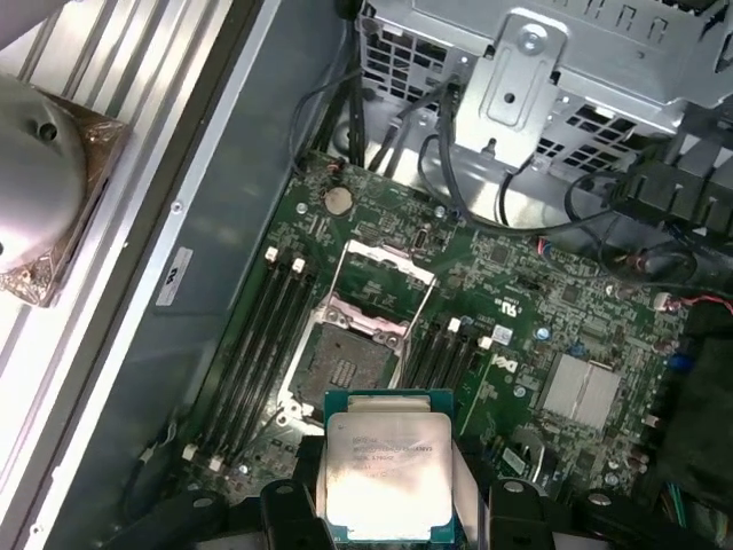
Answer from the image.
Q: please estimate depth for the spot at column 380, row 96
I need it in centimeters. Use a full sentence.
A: From where the picture was taken, the spot at column 380, row 96 is about 35.3 centimeters away.
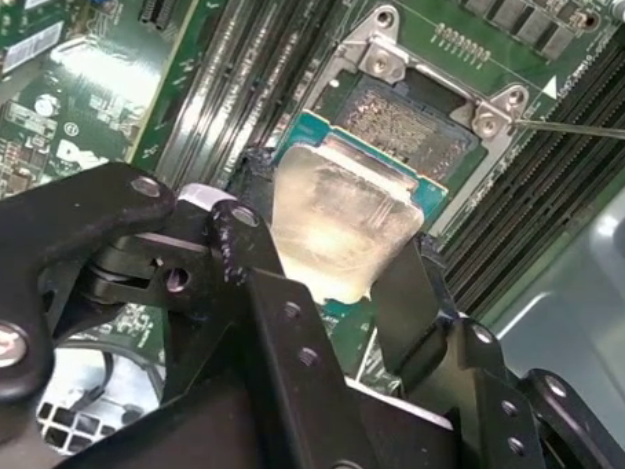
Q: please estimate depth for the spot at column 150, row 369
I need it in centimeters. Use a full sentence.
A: From where the picture was taken, the spot at column 150, row 369 is about 24.9 centimeters away.
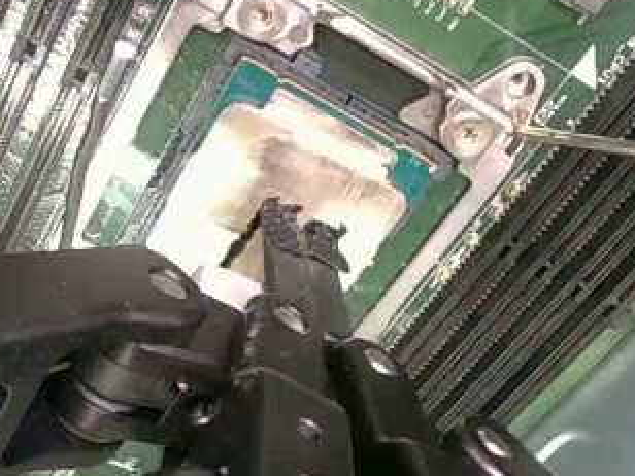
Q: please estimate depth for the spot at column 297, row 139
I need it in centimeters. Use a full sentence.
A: From where the picture was taken, the spot at column 297, row 139 is about 16.1 centimeters away.
